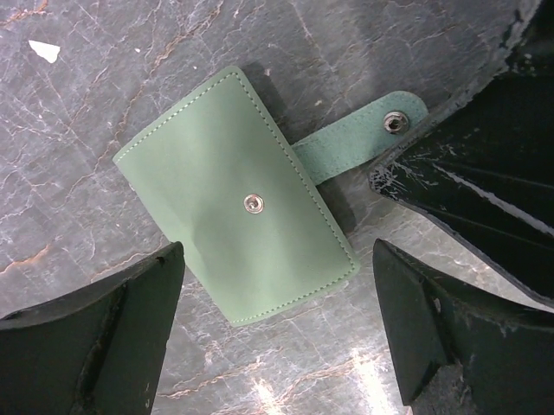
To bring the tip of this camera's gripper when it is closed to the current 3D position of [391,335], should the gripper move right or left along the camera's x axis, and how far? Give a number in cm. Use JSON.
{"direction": "right", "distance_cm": 4.3}

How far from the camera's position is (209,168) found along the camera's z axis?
0.483ft

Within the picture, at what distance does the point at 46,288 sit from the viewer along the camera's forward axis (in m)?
0.214

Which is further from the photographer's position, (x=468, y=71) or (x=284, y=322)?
(x=284, y=322)

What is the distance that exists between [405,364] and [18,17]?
0.749ft

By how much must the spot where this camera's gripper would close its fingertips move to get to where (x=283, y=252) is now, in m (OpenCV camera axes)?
(0.003, 0.000, 0.005)

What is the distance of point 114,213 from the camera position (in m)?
0.187

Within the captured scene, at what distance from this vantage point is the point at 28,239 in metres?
0.205

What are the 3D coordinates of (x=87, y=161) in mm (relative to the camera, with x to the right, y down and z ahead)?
(-104, -25, 180)

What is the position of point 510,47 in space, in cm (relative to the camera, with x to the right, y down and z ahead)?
(4.4, -3.1, 6.4)

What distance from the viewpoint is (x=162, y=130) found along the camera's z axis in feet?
0.476

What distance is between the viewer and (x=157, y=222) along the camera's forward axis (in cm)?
16.7

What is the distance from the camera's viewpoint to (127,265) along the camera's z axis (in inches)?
7.69

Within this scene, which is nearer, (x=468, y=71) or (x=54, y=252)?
(x=468, y=71)

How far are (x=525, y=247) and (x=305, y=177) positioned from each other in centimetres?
8.1

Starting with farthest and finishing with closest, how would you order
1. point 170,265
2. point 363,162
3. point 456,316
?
point 363,162 → point 170,265 → point 456,316

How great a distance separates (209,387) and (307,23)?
0.691 ft

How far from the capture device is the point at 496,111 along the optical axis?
83 millimetres

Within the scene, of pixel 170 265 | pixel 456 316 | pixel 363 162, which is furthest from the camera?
pixel 363 162

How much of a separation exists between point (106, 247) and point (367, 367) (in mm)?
161

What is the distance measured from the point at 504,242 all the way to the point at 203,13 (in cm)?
14.6

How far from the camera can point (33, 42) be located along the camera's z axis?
0.545 feet

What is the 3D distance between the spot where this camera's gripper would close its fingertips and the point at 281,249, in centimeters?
0.5

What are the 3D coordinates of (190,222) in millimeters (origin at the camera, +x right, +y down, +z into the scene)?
(-43, 7, 160)

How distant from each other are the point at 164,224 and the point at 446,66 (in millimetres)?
142

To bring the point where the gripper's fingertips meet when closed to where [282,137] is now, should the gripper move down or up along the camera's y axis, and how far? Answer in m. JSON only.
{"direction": "up", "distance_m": 0.049}

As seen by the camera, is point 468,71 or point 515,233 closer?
point 515,233
